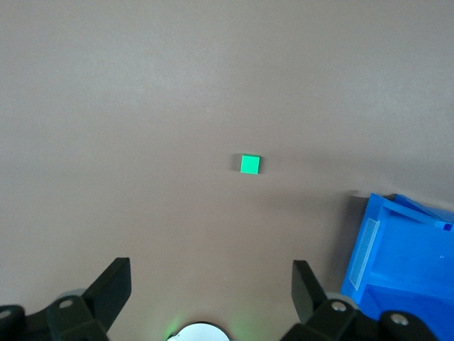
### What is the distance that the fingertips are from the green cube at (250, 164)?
It measures 41.1 cm.

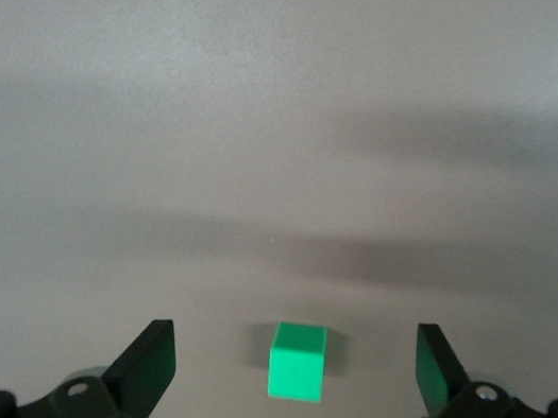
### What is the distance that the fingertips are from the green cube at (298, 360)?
It measures 11.2 cm.

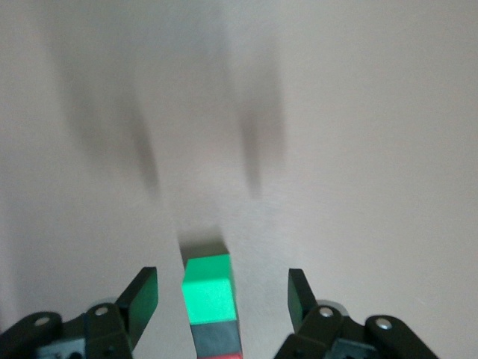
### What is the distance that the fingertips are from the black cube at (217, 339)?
It measures 4.6 cm.

